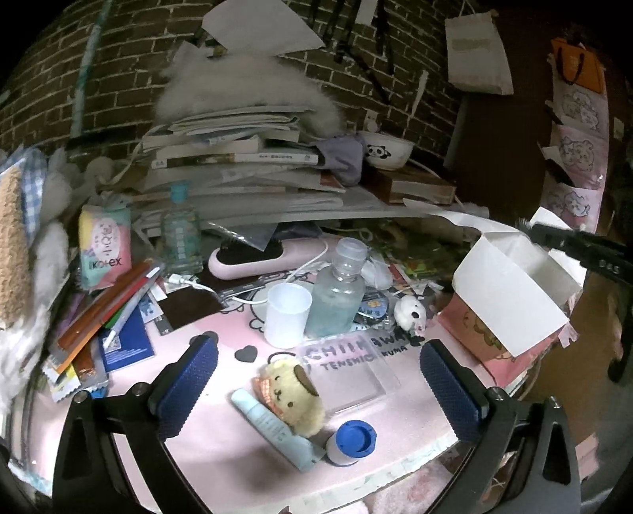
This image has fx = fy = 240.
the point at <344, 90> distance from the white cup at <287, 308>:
24.6 inches
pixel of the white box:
<511, 292>
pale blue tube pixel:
<273, 429>
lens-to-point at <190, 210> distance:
9.8 inches
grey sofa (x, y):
No grey sofa in view
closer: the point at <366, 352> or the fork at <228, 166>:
No fork in view
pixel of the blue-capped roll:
<352, 441>
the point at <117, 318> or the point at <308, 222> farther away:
The point at <308, 222>
